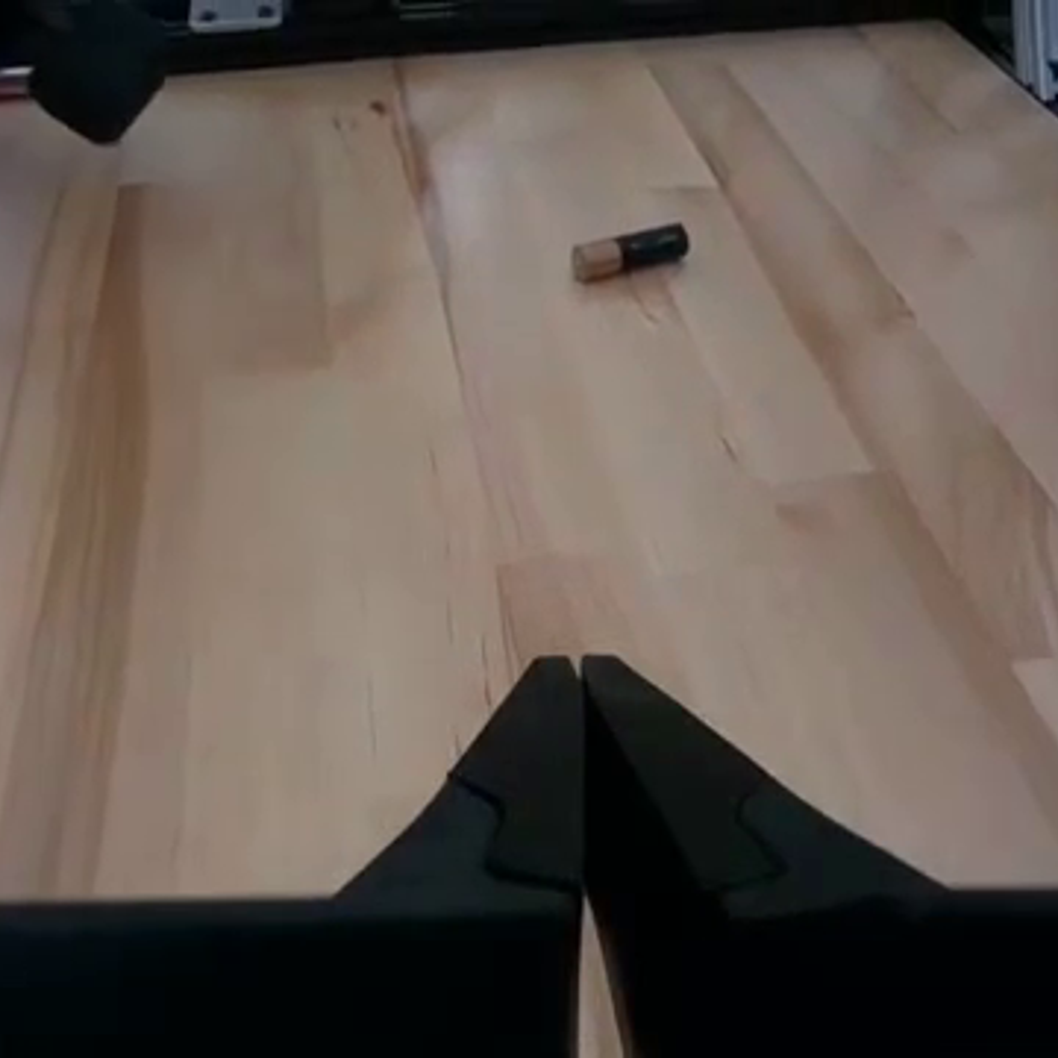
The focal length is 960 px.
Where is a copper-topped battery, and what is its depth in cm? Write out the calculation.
Pixel: (648, 248)
Edge pixels: (575, 266), (686, 238)
Span in the image = sqrt((686 - 575)^2 + (266 - 238)^2) = 114 px
Actual span ≈ 4.9 cm
Depth = focal length * actual span / span in the image = 960 * 4.9 / 114 = 41.3 cm
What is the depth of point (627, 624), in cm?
28.0
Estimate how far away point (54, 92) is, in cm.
39.7
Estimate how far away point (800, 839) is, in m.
0.065
